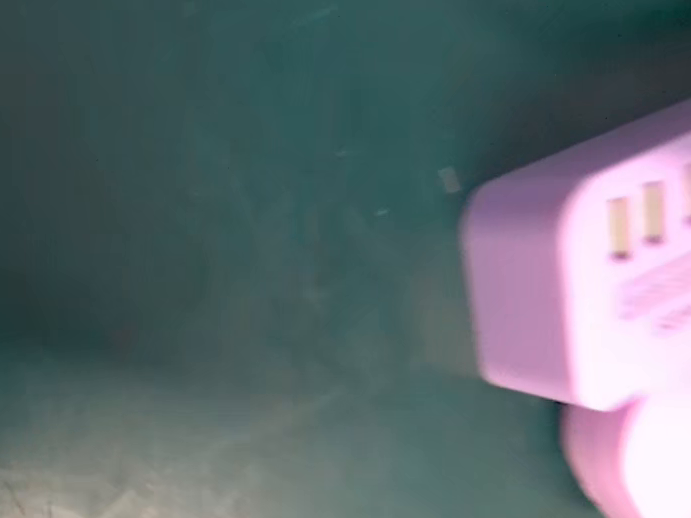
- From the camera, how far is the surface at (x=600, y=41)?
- 7.6 in
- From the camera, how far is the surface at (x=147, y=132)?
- 5.4 in
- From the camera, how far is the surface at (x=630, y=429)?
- 6.9 in
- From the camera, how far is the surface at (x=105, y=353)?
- 5.3 in
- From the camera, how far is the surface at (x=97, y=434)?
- 5.3 in
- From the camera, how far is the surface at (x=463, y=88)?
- 6.8 in
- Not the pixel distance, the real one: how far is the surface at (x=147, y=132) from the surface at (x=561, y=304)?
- 3.6 in
